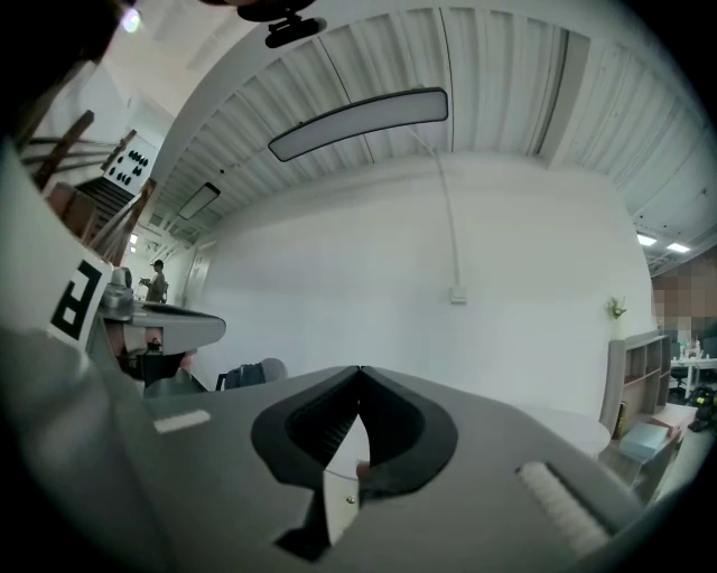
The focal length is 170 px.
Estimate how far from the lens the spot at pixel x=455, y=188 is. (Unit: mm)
1019

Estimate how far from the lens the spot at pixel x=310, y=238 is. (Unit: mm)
1333

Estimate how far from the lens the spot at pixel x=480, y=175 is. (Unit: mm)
978

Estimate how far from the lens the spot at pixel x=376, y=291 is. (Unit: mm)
1011

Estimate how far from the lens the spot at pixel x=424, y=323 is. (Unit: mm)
864

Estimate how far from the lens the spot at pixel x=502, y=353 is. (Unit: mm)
673

